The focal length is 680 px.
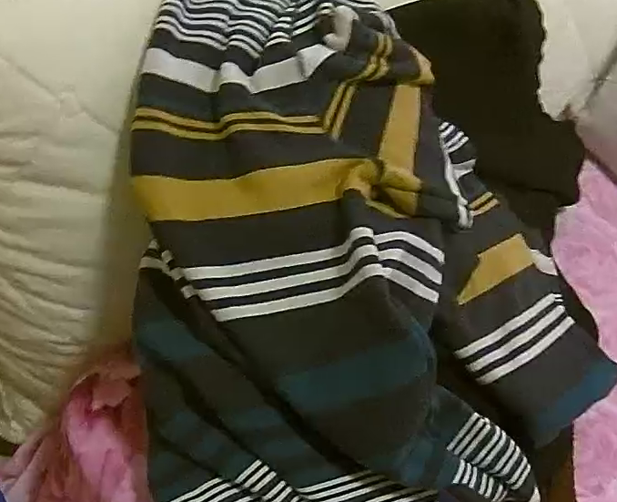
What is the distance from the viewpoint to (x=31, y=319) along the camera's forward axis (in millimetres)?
510

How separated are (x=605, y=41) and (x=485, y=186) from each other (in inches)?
16.11

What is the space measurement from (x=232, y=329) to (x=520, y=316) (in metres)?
0.235

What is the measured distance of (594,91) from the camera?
85.2 cm

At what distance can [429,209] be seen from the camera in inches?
18.06

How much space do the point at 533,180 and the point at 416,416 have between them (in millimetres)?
342

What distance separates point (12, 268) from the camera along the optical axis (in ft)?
1.572

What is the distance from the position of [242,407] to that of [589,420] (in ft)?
1.061

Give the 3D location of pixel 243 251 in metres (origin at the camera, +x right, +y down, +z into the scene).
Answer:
(-0.041, 0.000, 0.428)

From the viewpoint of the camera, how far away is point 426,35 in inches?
23.50

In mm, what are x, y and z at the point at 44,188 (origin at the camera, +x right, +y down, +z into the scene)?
(-183, -47, 448)

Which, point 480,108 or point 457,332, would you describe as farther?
point 480,108

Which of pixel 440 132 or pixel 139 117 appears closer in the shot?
pixel 139 117

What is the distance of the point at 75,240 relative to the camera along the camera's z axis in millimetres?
472

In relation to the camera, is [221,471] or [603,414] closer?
[221,471]

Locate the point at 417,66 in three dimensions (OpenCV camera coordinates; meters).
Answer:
(0.085, -0.143, 0.504)

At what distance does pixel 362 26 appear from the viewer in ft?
1.571

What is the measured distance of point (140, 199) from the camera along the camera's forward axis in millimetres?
431

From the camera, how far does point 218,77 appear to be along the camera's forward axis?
0.452 metres

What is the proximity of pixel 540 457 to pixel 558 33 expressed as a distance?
0.545 meters

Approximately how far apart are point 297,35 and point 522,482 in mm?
351
